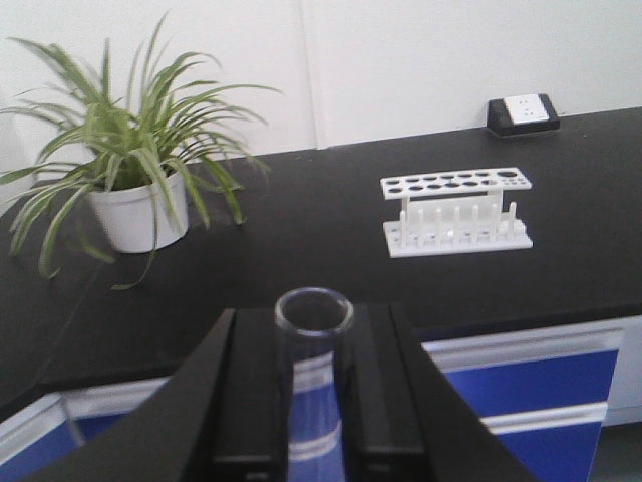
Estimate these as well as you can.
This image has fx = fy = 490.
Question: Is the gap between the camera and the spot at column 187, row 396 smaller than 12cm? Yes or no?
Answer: Yes.

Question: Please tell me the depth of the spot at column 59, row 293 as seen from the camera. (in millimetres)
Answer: 782mm.

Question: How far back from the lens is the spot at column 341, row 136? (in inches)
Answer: 50.1in.

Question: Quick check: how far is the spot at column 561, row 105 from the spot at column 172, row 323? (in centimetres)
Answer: 112.4cm.

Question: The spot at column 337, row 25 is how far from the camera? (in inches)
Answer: 45.2in.

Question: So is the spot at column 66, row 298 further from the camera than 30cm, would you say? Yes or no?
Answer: Yes.

